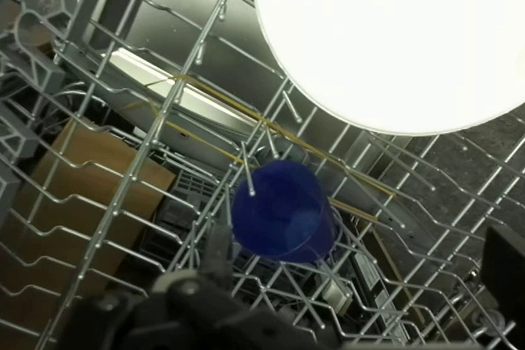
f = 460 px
Grasp planning: width of the blue cup, in centimeters? I'd estimate 7.8 cm.
